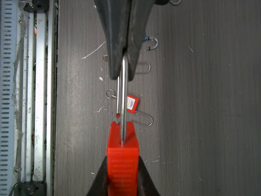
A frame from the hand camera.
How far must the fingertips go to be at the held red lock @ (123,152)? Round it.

Around 0.03m

